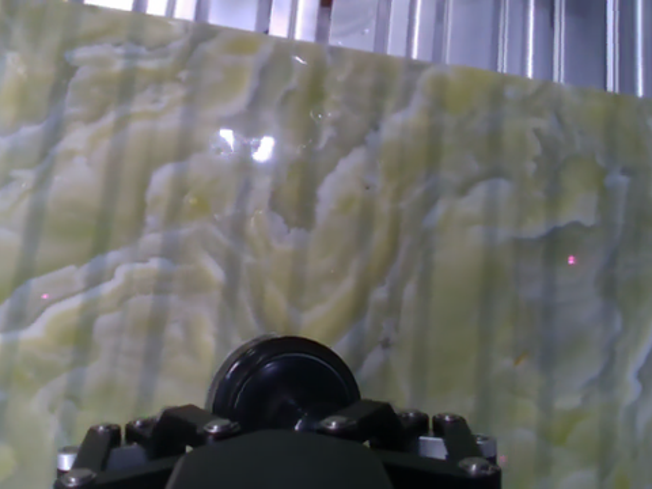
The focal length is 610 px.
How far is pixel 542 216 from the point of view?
411mm

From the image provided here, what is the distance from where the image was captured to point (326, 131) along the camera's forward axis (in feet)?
1.304

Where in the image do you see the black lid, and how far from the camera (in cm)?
(284, 383), 22.1 cm

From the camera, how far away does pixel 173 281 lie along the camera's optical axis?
14.36 inches

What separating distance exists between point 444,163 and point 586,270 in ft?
0.374

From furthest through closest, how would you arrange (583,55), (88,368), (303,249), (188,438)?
(583,55), (303,249), (88,368), (188,438)

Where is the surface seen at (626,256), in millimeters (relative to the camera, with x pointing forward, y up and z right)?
(415, -7, 196)

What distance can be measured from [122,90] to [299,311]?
17.8cm

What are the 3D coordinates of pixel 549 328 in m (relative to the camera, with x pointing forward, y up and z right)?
(0.398, -0.053, 0.140)

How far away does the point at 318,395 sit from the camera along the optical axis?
222 mm

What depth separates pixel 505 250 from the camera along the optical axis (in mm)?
403

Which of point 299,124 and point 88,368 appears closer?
point 88,368

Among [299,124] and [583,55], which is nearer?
[299,124]

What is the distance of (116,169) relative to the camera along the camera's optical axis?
37.1cm

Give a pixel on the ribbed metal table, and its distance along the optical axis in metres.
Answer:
(501, 33), 0.433 metres

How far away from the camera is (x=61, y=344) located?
0.348 m

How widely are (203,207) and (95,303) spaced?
8.6 centimetres

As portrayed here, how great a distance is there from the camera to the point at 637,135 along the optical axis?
0.433 m

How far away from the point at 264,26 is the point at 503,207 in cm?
19.7
